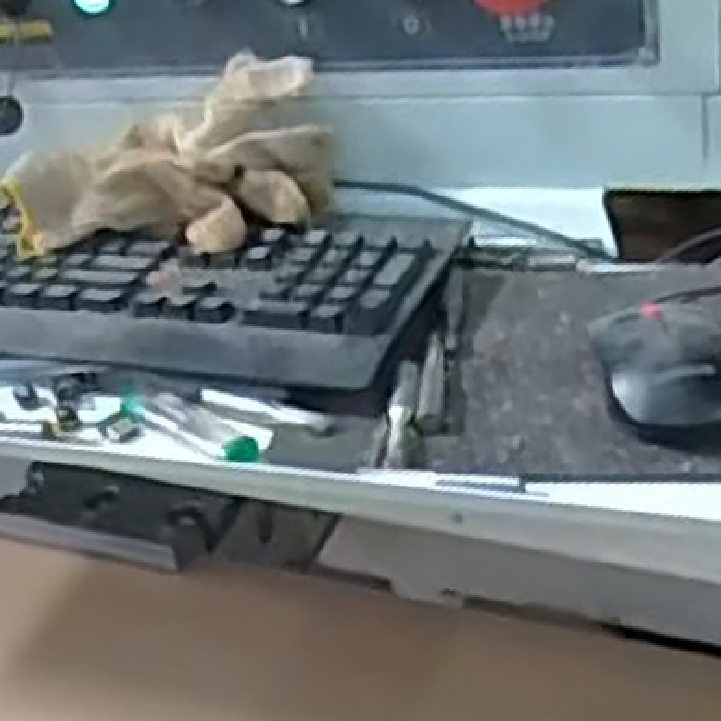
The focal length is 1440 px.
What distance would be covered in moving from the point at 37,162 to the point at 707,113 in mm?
367

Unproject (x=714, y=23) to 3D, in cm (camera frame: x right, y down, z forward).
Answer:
(17.6, -17.0, 73.5)

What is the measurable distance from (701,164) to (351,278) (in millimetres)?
197

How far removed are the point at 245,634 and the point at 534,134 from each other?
33.2cm

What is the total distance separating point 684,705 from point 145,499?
356 mm

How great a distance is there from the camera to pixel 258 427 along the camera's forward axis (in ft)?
2.26

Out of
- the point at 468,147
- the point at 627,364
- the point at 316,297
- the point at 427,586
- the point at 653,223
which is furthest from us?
the point at 427,586

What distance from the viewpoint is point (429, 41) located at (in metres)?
0.79

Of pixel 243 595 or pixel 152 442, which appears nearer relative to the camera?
pixel 152 442

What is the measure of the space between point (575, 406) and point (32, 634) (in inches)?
14.82

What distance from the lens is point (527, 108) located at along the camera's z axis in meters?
0.79

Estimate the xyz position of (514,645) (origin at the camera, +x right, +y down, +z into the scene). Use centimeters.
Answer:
(8.7, 16.2, 84.7)

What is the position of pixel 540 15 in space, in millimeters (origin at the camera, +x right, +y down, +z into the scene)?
(94, -182, 763)

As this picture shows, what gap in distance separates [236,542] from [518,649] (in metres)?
0.25

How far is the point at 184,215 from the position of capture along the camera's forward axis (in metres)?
0.82

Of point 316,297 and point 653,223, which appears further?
point 653,223

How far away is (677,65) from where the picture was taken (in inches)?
29.72

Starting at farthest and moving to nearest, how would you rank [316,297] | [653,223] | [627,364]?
[653,223]
[316,297]
[627,364]

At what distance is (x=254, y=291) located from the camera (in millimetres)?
746

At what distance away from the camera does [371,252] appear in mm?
768

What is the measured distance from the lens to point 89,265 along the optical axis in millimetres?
800

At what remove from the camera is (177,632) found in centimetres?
85.0

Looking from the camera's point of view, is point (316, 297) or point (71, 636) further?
point (71, 636)
